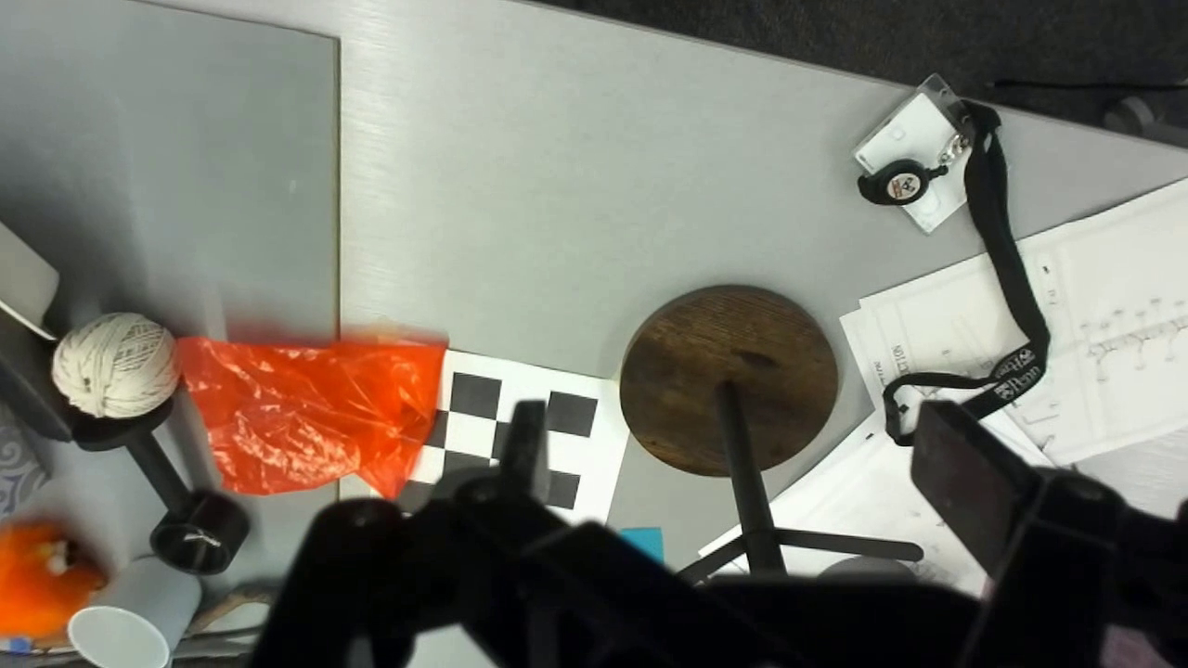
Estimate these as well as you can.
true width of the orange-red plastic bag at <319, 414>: 18.3 cm
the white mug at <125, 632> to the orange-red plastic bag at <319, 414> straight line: 29.3 cm
